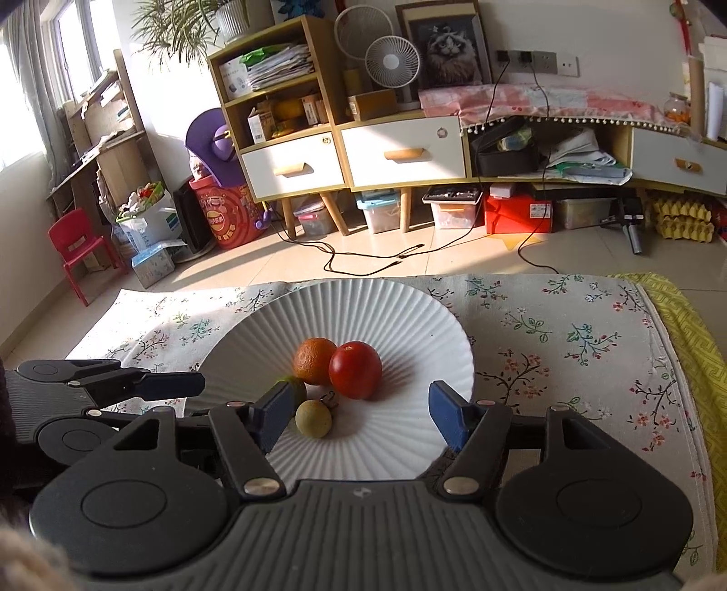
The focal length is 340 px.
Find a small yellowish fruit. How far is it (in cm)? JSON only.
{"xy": [315, 418], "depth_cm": 21.6}
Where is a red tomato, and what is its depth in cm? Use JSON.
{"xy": [356, 369], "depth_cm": 22.3}
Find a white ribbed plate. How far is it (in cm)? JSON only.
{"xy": [409, 318], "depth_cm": 25.9}
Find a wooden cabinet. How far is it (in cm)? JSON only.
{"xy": [400, 155], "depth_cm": 93.7}
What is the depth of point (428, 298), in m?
0.255
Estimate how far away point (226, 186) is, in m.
1.210
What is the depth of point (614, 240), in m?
0.848
